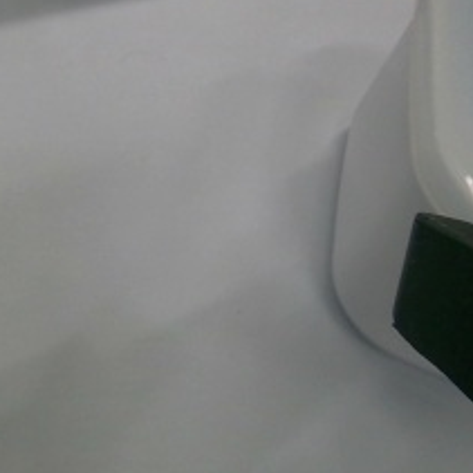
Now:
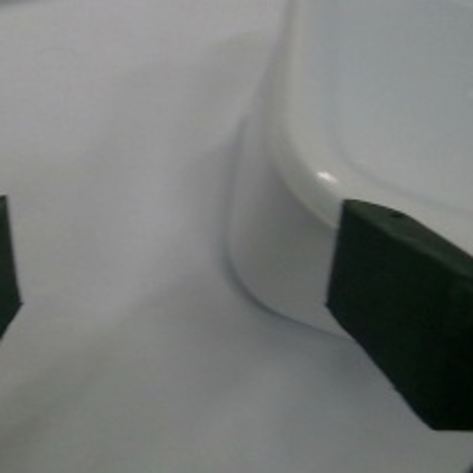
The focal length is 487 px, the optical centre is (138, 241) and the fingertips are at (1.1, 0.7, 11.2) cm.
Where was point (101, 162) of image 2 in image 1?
[179, 170]
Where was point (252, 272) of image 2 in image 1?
[352, 292]
